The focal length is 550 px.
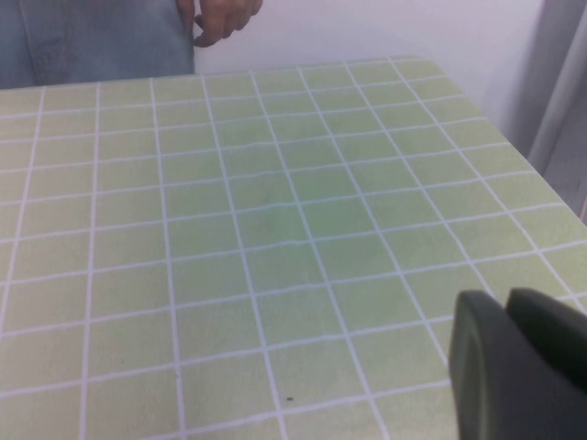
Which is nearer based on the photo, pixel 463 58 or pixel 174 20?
pixel 174 20

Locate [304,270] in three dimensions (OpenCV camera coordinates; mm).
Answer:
(18, 42, 518)

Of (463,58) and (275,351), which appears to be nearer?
(275,351)

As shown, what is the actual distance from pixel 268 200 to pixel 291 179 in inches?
1.84

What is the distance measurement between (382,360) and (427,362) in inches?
1.46

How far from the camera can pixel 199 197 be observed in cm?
59.7

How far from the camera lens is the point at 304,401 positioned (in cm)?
41.7

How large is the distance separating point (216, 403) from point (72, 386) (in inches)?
4.35

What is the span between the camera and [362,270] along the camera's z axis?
0.520 m

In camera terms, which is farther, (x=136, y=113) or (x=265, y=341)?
(x=136, y=113)

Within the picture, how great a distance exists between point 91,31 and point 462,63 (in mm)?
648

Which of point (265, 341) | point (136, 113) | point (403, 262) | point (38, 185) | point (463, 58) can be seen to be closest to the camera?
point (265, 341)

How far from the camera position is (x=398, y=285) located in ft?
1.669

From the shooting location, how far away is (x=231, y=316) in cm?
47.5

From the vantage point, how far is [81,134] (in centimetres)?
68.2

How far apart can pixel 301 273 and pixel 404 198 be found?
0.165 metres

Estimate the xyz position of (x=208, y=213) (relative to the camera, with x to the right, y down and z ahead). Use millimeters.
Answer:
(-81, -14, 578)

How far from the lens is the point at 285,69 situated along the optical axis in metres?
0.830

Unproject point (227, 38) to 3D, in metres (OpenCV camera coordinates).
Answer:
(-0.091, -0.293, 0.861)

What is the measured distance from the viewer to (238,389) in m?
0.423

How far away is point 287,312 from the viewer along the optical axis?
0.480 metres

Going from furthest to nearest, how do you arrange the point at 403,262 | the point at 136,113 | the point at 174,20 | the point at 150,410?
the point at 174,20 > the point at 136,113 > the point at 403,262 > the point at 150,410

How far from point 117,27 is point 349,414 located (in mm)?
677
